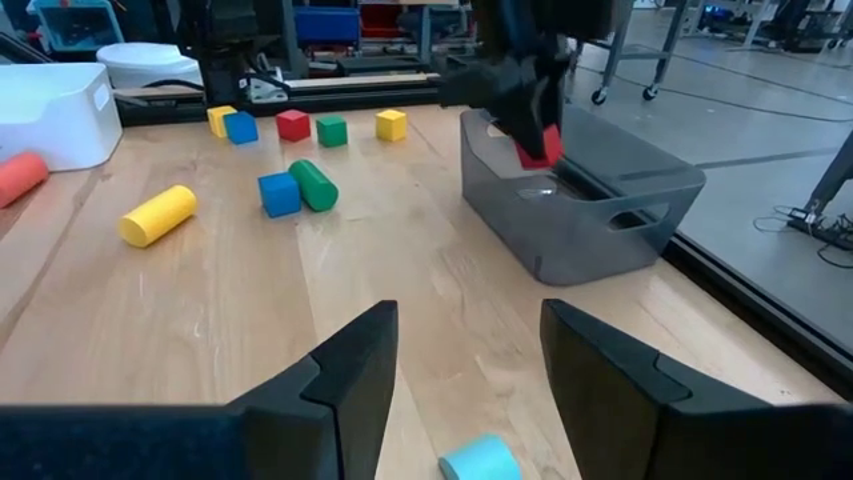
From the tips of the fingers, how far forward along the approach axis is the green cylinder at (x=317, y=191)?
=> The green cylinder at (x=317, y=191) is 30.3 centimeters ahead.
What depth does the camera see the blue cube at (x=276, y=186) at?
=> It's 39.9 centimeters away.
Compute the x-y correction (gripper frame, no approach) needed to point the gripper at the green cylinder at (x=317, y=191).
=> Aligning the claw with the green cylinder at (x=317, y=191) in the gripper's own frame takes 11.6 centimeters to the left and 4.2 centimeters down.
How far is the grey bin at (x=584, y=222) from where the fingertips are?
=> Distance is 22.1 centimeters.
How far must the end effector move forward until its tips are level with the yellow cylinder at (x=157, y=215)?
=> 25.0 centimeters from the fingertips.
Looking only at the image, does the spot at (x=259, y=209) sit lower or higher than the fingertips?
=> The spot at (x=259, y=209) is higher in the image.
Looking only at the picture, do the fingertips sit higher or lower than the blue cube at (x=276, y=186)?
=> The fingertips are lower in the picture.
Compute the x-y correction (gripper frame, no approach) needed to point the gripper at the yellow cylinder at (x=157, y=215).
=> You'd move 23.9 centimeters to the left and 5.0 centimeters down.
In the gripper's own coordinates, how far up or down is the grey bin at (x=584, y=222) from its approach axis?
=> In the gripper's frame, the vertical correction needed to align with the grey bin at (x=584, y=222) is 3.7 centimeters down.
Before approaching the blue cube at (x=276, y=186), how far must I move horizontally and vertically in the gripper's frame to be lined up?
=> To center the blue cube at (x=276, y=186) on the tool axis, the gripper moves 15.2 centimeters to the left and 3.5 centimeters down.
